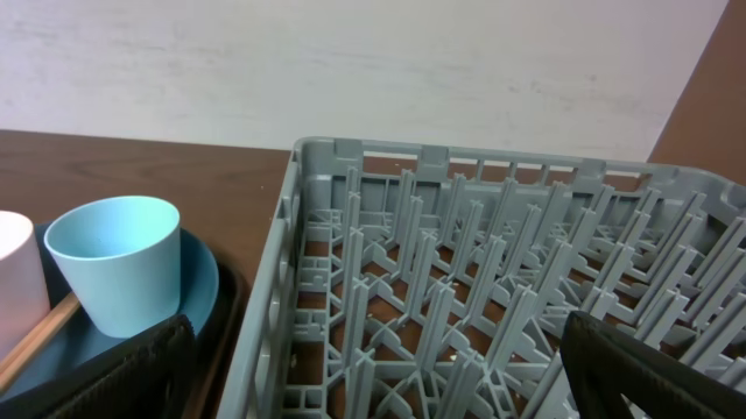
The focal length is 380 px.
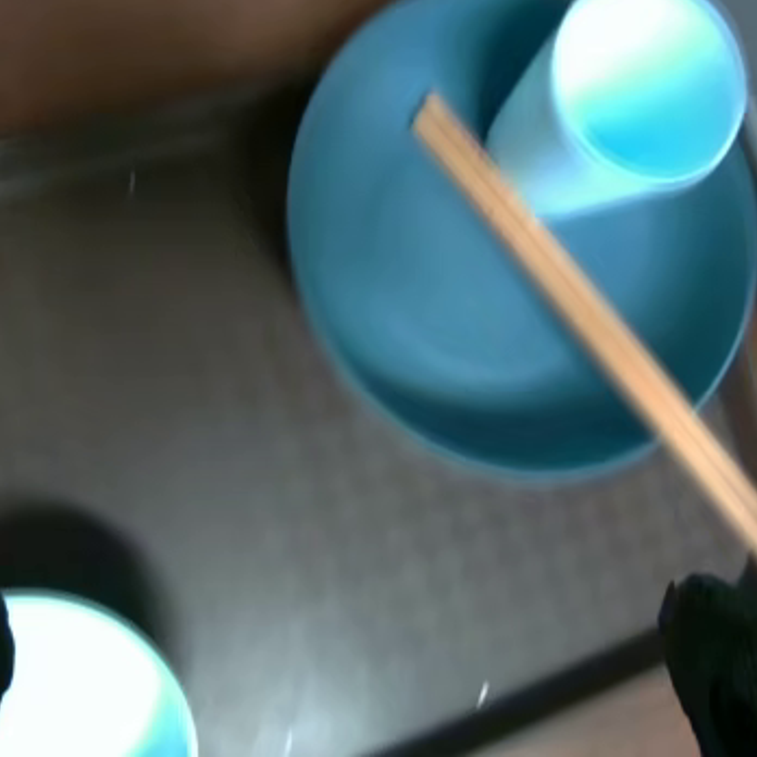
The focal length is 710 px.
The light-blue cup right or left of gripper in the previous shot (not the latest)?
Left.
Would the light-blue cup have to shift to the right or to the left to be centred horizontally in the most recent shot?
Left.
